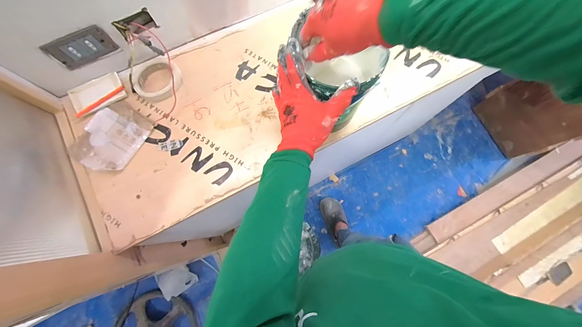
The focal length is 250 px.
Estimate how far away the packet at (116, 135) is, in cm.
58.5
